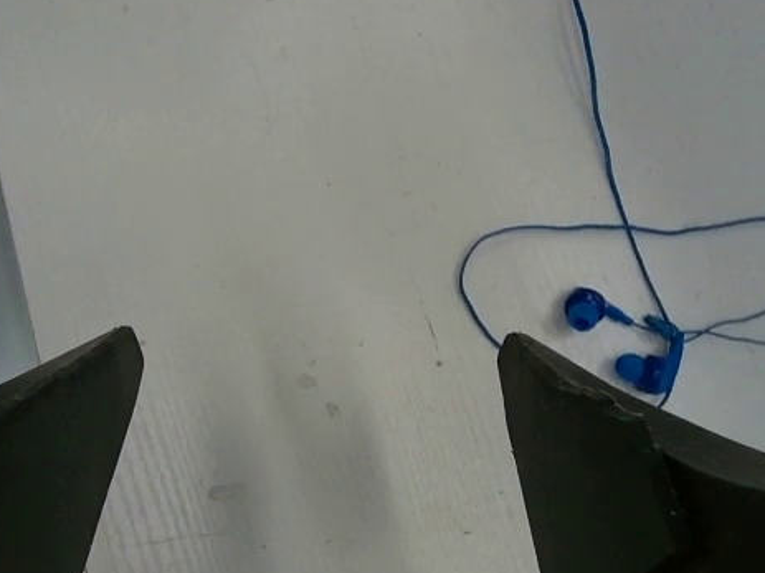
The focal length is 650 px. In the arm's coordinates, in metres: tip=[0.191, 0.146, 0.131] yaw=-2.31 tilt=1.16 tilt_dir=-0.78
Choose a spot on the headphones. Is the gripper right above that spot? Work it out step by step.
Headphones: pixel (648, 374)
Going straight down, the gripper lands at: (302, 393)
Error right in the picture ≈ 0.139 m
Error up in the picture ≈ 0.008 m
Picture right, in the arm's axes = (cos(yaw), sin(yaw)) = (cos(-2.31), sin(-2.31)) = (-0.674, -0.739)
Picture up, in the arm's axes = (-sin(yaw), cos(yaw)) = (0.739, -0.674)
Move = error right · picture right + error up · picture up = 0.139 · (-0.674, -0.739) + 0.008 · (0.739, -0.674) = (-0.088, -0.108) m
New position = tip + move = (0.191, 0.146) + (-0.088, -0.108) = (0.103, 0.038) m
Length of the move = √((-0.088)² + (-0.108)²) = 0.139 m
Lined up (within 0.02 m)? 0.139 ≥ 0.02, so no
